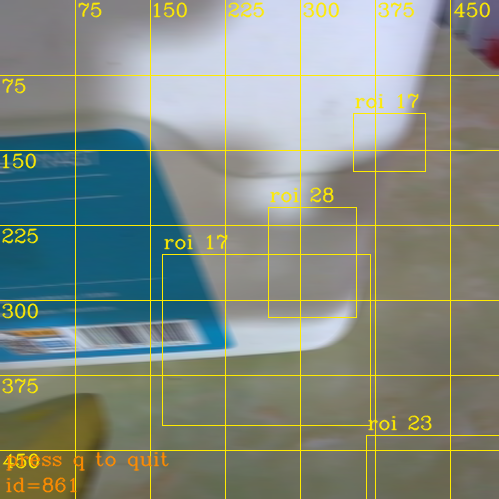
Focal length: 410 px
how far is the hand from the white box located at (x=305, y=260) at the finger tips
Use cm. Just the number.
4.0

